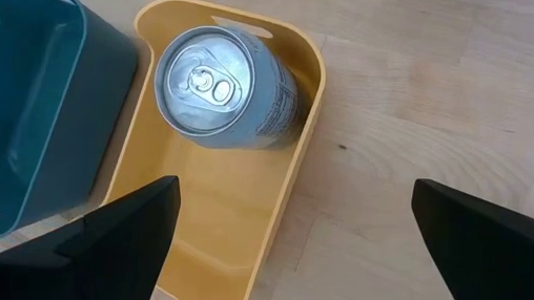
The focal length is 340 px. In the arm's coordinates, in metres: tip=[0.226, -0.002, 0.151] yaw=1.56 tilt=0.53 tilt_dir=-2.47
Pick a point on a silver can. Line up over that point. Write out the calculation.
Silver can: at (225, 86)
Spot straight below the gripper: (351, 162)
Offset right in the picture ≈ -0.045 m
Offset up in the picture ≈ 0.041 m
Picture right, in the arm's axes = (cos(yaw), sin(yaw)) = (cos(1.56), sin(1.56)) = (0.011, 1.000)
Picture up, in the arm's axes = (-sin(yaw), cos(yaw)) = (-1.000, 0.011)
Move = offset right × picture right + offset up × picture up = -0.045 × (0.011, 1.000) + 0.041 × (-1.000, 0.011) = (-0.041, -0.045) m
Target = tip + move = (0.226, -0.002) + (-0.041, -0.045) = (0.185, -0.047) m
Distance to move = √((-0.041)² + (-0.045)²) = 0.061 m
Lined up to begin with (within 0.02 m)? 0.061 ≥ 0.02, so no
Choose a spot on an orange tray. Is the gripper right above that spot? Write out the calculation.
Orange tray: at (237, 180)
Spot straight below the gripper: (351, 162)
Offset right in the picture ≈ -0.093 m
Offset up in the picture ≈ -0.018 m
Picture right, in the arm's axes = (cos(yaw), sin(yaw)) = (cos(1.56), sin(1.56)) = (0.011, 1.000)
Picture up, in the arm's axes = (-sin(yaw), cos(yaw)) = (-1.000, 0.011)
Move = offset right × picture right + offset up × picture up = -0.093 × (0.011, 1.000) + (-0.018) × (-1.000, 0.011) = (0.017, -0.093) m
Target = tip + move = (0.226, -0.002) + (0.017, -0.093) = (0.243, -0.095) m
Distance to move = √(0.017² + (-0.093)²) = 0.095 m
Lined up (within 0.02 m)? 0.095 ≥ 0.02, so no
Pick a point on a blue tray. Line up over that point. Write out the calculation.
Blue tray: at (17, 165)
Spot straight below the gripper: (351, 162)
Offset right in the picture ≈ -0.342 m
Offset up in the picture ≈ -0.012 m
Picture right, in the arm's axes = (cos(yaw), sin(yaw)) = (cos(1.56), sin(1.56)) = (0.011, 1.000)
Picture up, in the arm's axes = (-sin(yaw), cos(yaw)) = (-1.000, 0.011)
Move = offset right × picture right + offset up × picture up = -0.342 × (0.011, 1.000) + (-0.012) × (-1.000, 0.011) = (0.008, -0.342) m
Target = tip + move = (0.226, -0.002) + (0.008, -0.342) = (0.234, -0.344) m
Distance to move = √(0.008² + (-0.342)²) = 0.342 m
Lined up to begin with (within 0.02 m)? 0.342 ≥ 0.02, so no
